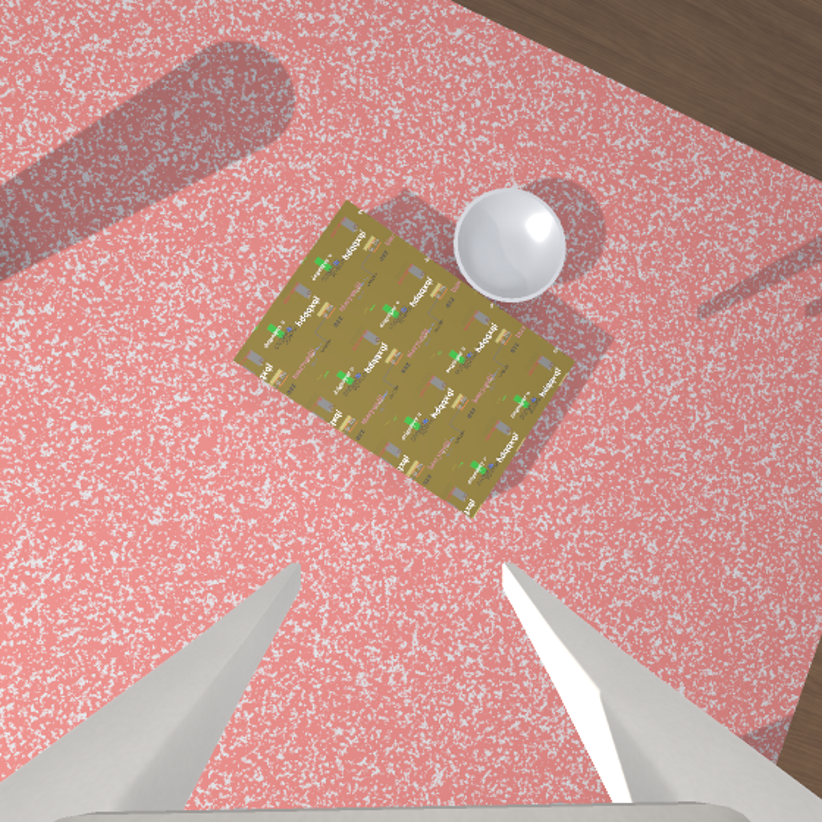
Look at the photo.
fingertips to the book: right: 0.002m, up: 0.096m, forward: 0.121m
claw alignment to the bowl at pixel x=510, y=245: right: 0.085m, up: 0.191m
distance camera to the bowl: 0.274m
